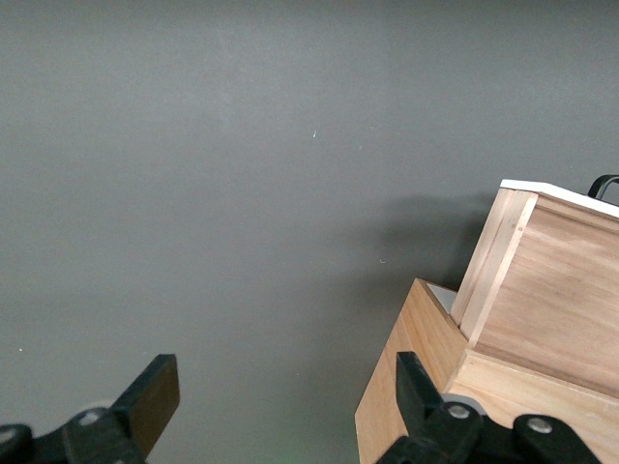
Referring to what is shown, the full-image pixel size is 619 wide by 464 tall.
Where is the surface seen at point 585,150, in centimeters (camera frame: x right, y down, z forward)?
(37.0, -11.6, 50.3)

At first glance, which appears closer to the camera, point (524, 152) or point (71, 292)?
point (524, 152)

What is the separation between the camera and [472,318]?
0.39m

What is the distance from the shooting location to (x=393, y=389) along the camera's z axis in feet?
1.63

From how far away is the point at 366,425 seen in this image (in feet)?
1.84

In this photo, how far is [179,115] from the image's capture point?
508 millimetres

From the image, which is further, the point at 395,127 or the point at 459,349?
the point at 395,127

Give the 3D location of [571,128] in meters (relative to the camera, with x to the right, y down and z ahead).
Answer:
(0.346, -0.145, 0.497)

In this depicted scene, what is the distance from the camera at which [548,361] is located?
17.45 inches

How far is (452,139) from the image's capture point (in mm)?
505

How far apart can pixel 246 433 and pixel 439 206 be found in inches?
19.45

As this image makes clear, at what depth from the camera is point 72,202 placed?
1.782 feet

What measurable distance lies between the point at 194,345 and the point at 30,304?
0.27m

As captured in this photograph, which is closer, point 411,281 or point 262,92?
point 262,92

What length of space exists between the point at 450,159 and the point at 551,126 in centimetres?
13.9

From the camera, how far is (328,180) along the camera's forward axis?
524 millimetres

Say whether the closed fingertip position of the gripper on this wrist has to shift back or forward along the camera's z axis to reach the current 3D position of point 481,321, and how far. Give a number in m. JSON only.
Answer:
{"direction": "forward", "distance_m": 0.214}

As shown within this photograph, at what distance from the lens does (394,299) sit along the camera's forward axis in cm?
56.8

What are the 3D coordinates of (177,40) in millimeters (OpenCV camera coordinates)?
(-176, -255, 484)

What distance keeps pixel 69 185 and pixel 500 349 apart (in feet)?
2.03

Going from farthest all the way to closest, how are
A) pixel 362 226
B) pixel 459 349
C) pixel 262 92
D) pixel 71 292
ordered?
1. pixel 71 292
2. pixel 362 226
3. pixel 262 92
4. pixel 459 349

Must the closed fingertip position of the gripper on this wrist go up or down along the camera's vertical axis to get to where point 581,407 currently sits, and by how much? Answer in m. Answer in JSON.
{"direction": "down", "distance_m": 0.104}

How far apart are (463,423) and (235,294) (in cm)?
50.1

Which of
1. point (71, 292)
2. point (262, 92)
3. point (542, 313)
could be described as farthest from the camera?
point (71, 292)

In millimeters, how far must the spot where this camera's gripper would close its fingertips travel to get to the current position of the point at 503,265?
288

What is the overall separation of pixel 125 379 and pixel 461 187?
0.61 metres

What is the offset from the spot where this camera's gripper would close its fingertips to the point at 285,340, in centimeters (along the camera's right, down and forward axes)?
(-3.2, 10.3, 42.7)
